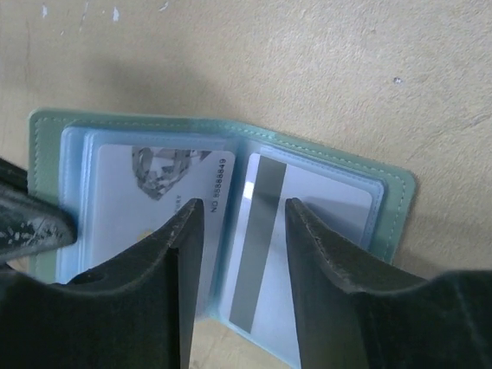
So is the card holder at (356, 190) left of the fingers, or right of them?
right
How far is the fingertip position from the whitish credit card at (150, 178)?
38 mm
